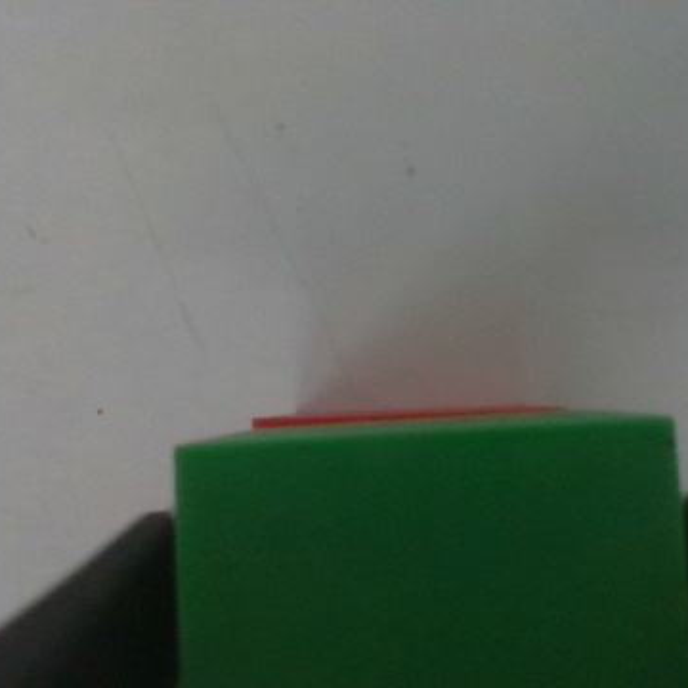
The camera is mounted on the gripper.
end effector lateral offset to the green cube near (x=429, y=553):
0.3 cm to the left
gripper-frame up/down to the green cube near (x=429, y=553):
2.2 cm up
